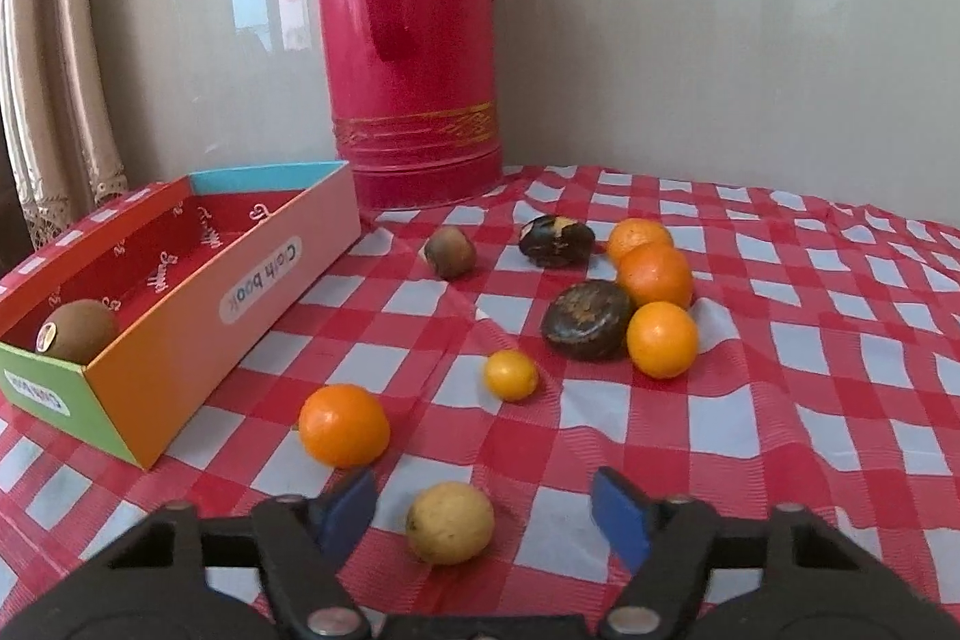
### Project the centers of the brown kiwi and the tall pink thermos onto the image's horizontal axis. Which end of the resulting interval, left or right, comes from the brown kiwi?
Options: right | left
left

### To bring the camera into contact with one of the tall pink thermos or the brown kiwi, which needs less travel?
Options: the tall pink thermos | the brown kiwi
the brown kiwi

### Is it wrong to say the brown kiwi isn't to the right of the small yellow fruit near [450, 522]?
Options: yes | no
no

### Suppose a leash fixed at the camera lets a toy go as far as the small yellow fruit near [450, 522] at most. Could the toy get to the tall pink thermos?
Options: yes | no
no

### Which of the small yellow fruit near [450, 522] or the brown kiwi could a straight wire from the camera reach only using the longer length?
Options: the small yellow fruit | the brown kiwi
the brown kiwi

